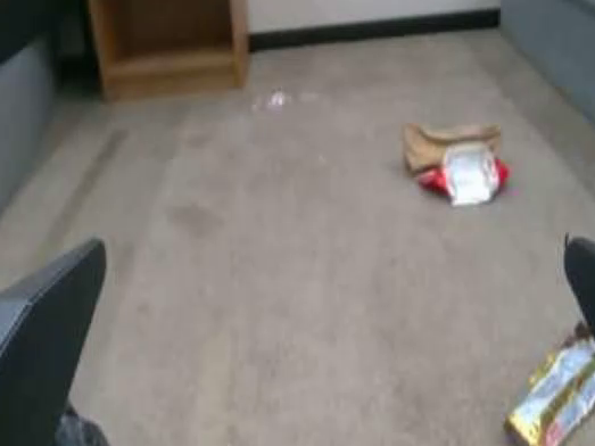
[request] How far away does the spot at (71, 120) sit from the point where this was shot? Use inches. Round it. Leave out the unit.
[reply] 59
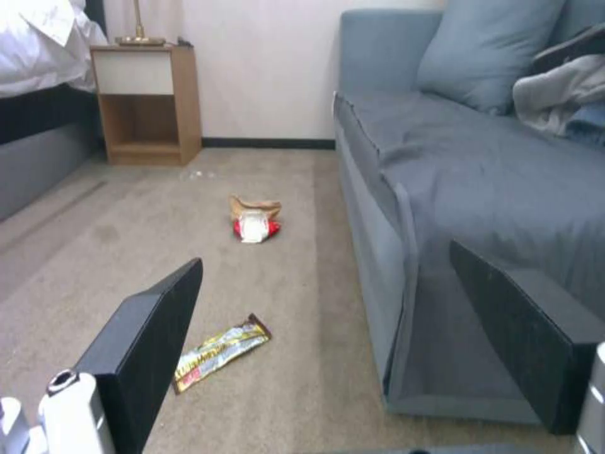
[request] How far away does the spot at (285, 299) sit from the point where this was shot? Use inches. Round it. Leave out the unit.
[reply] 31
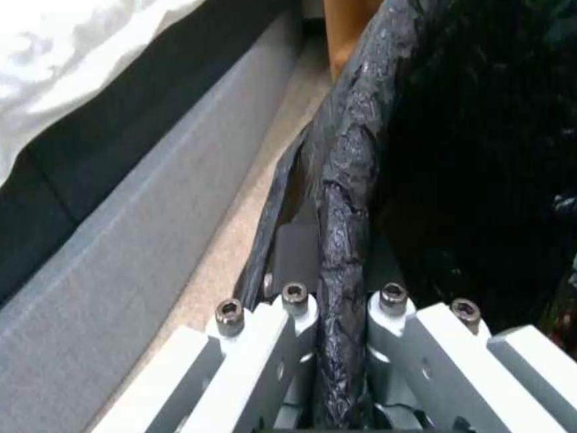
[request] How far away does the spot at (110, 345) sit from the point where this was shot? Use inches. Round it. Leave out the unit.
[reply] 19
